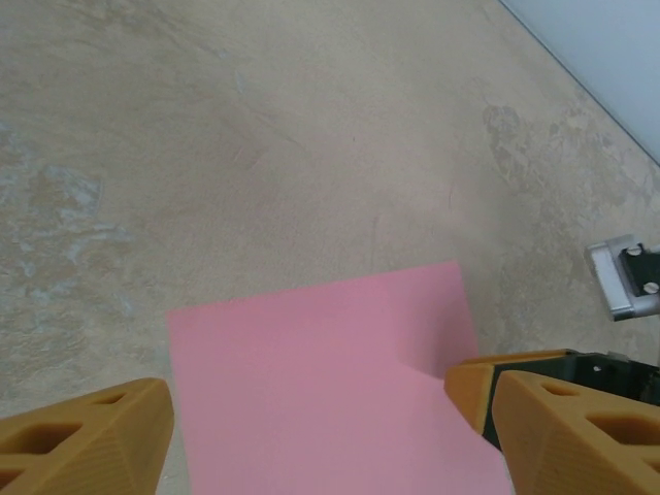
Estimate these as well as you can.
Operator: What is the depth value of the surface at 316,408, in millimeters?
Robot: 203 mm
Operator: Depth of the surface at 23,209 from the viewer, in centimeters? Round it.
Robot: 16 cm
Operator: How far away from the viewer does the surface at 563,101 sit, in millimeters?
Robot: 426 mm
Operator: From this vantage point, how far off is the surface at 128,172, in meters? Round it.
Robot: 0.18 m
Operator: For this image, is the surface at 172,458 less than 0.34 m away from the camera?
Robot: yes
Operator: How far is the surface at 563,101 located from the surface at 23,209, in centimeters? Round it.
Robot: 48 cm
